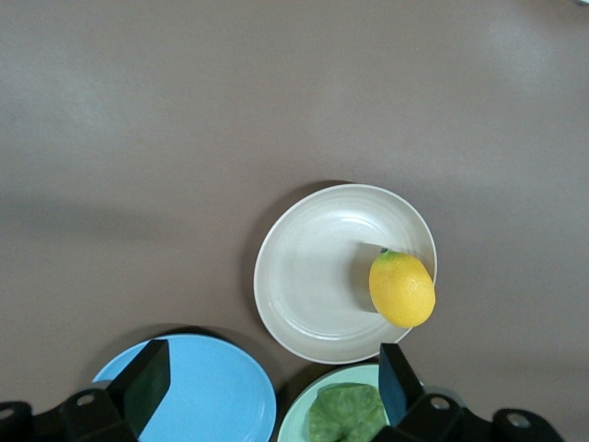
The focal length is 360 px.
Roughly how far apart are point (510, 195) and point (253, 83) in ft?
1.031

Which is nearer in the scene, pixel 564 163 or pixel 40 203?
pixel 40 203

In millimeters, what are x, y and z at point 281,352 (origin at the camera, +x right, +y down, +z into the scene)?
(-18, 143, 402)

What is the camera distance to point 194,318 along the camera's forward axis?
37.7cm

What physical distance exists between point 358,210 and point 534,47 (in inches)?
10.15

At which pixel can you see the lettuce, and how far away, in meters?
(346, 414), 0.419 meters

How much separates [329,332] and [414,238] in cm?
13.8

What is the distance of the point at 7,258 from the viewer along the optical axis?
333 millimetres

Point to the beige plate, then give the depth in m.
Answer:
(313, 276), 0.382 m

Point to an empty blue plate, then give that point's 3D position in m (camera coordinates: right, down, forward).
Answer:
(211, 396), at (-0.095, 0.189, 0.392)

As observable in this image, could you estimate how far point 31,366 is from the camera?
35.8cm

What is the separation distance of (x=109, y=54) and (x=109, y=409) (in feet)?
1.032

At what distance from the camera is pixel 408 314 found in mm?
348

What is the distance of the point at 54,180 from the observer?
1.070 ft

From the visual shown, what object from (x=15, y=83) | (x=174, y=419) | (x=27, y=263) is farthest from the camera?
(x=174, y=419)

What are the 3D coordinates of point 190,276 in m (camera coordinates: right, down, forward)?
(-0.110, 0.053, 0.367)

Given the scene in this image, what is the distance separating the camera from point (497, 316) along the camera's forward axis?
44.4 cm

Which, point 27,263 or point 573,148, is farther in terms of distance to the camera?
point 573,148

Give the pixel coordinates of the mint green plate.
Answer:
[300,422]

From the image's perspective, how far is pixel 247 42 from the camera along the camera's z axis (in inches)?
12.97

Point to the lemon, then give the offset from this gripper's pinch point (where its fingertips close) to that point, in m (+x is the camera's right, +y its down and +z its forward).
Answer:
[401,289], offset (0.111, 0.000, 0.179)

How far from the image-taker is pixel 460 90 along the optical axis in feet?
1.227
